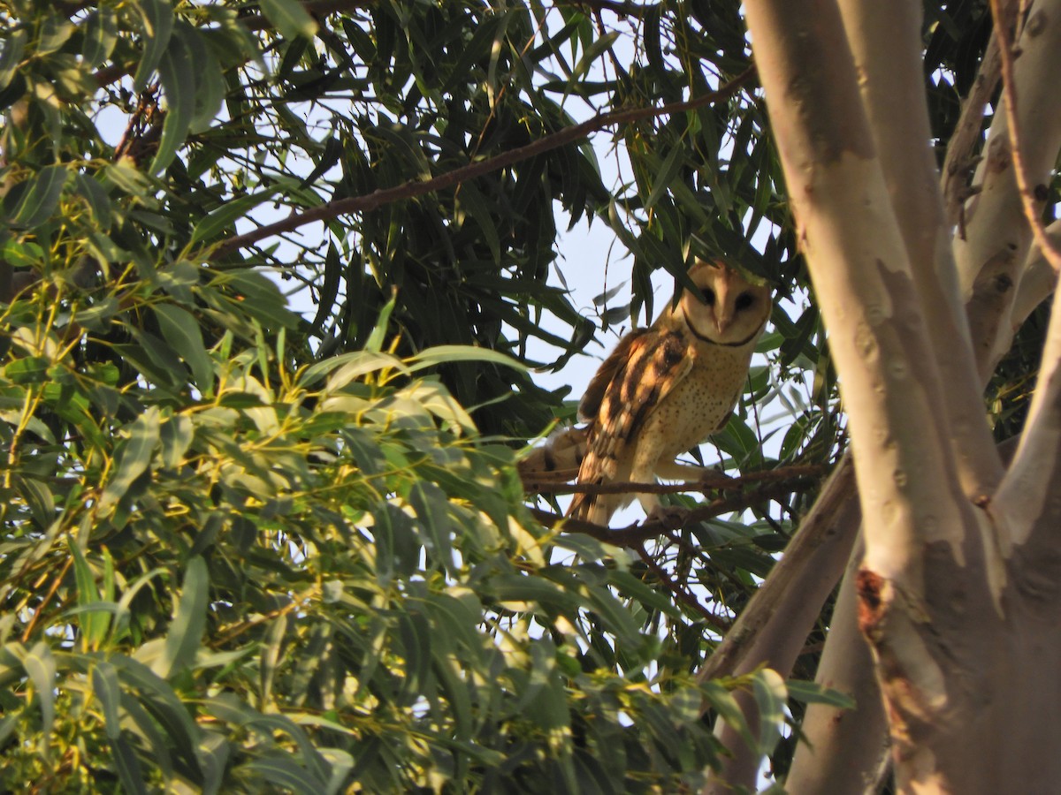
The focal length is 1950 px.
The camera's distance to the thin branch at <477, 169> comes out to 253 cm.
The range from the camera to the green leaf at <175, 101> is 199 cm.
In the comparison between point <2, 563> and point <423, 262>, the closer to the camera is point <2, 563>.
